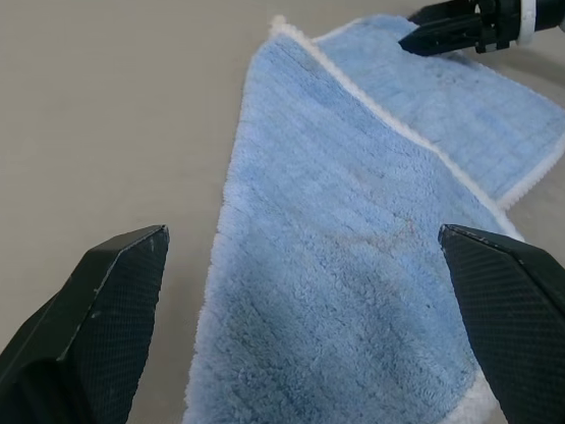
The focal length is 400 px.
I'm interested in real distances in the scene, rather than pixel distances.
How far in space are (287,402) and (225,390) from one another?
0.069ft

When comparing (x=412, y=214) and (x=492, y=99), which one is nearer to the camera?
(x=412, y=214)

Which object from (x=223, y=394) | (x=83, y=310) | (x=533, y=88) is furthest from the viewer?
(x=533, y=88)

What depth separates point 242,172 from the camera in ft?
0.61

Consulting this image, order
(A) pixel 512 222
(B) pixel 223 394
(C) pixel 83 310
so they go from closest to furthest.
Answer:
(C) pixel 83 310 → (B) pixel 223 394 → (A) pixel 512 222

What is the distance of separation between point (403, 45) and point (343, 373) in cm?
27.6

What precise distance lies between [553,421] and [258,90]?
212 millimetres

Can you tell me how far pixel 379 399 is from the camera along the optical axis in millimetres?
138

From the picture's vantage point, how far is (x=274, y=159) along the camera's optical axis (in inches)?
7.85

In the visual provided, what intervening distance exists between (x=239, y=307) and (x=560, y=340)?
10.0cm

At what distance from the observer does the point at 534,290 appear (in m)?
0.07

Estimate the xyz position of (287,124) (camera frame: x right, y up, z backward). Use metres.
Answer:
(0.003, 0.048, -0.223)

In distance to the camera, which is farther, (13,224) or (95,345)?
(13,224)

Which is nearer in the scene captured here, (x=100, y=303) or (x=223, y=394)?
(x=100, y=303)

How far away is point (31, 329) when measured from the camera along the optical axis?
60 millimetres

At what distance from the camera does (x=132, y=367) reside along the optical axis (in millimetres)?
76

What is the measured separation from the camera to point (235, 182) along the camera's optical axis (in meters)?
0.18

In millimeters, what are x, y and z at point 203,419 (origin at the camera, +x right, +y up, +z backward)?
(-23, -59, -114)

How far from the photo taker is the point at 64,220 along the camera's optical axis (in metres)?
0.16

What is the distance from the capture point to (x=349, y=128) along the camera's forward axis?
0.23m

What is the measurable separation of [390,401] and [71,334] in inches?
4.53

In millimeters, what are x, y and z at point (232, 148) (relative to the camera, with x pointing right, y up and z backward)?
(-28, 35, -221)

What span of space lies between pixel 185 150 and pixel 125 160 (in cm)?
3.1
